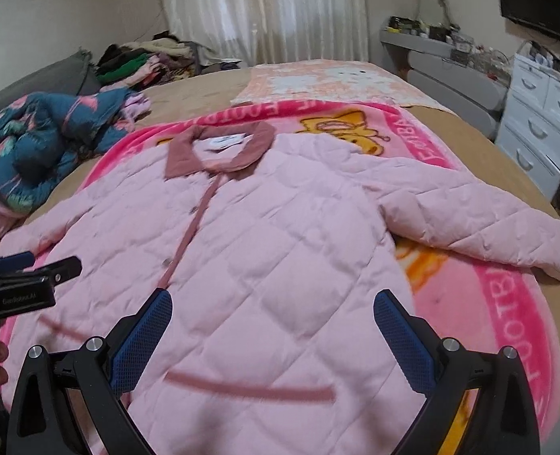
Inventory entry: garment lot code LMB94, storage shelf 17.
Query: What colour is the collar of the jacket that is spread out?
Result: Dusty brownish pink
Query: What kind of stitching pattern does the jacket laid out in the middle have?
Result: It is quilted with crossing diagonal lines that form diamond shapes.
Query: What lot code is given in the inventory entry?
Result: LMB94
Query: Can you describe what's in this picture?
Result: A pale pink quilted jacket is spread out on a bright pink patterned cloth on a bed, with other clothes piled behind it, drawers to the right and a window at the back.
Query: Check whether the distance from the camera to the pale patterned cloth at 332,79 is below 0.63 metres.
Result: no
